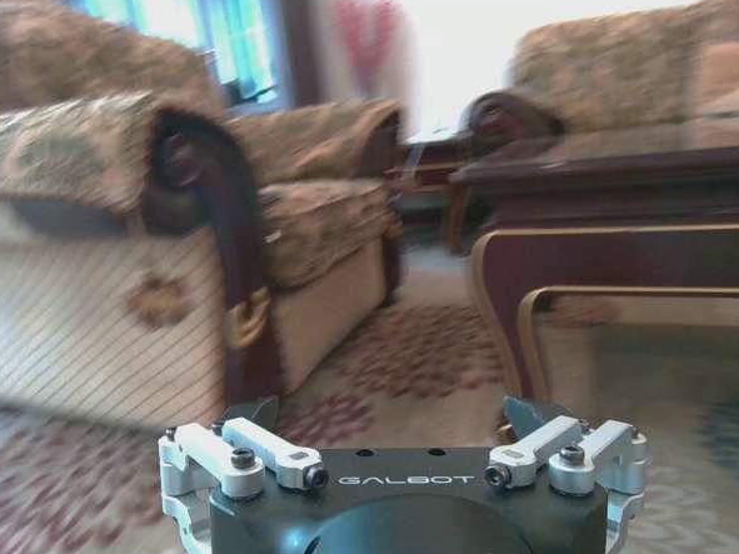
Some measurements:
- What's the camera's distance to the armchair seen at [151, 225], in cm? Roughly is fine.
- Maybe 72 centimetres.
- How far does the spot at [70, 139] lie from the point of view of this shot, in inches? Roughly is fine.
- The spot at [70, 139] sits about 26 inches away.
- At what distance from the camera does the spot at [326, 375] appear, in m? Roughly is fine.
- 1.25 metres or so.
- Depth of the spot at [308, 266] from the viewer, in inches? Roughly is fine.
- Close to 42 inches.
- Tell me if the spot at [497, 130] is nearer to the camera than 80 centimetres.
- no
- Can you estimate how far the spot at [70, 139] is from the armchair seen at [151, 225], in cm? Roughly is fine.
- approx 15 centimetres
